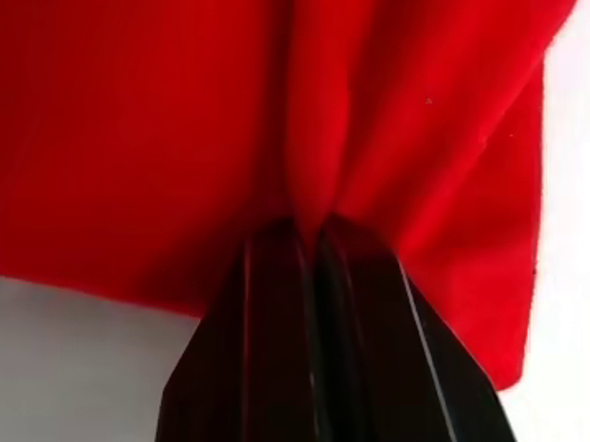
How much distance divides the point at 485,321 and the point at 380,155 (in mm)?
34

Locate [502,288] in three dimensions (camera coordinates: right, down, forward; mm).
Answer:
(33, 11, 106)

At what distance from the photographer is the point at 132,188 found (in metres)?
0.088

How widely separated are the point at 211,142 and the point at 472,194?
0.139 feet

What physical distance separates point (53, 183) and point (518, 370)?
0.267 feet

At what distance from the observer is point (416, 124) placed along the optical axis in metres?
0.094

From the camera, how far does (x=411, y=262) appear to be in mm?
98

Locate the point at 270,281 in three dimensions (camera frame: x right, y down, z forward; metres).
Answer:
(-0.003, 0.007, 0.072)

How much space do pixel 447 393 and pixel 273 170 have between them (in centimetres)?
4.1

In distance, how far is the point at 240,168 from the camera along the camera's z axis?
0.092 m

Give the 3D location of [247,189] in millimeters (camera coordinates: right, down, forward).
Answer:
(-7, -5, 92)

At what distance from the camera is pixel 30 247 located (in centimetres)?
8.5

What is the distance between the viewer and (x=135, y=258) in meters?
0.090

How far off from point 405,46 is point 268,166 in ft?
0.087

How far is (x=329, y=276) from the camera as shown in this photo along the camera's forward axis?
0.074m

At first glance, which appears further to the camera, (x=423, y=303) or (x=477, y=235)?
(x=477, y=235)

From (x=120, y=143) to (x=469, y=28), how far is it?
0.054 metres

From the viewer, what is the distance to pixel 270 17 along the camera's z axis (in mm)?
90

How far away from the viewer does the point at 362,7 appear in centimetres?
9.3

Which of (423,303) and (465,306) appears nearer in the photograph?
(423,303)
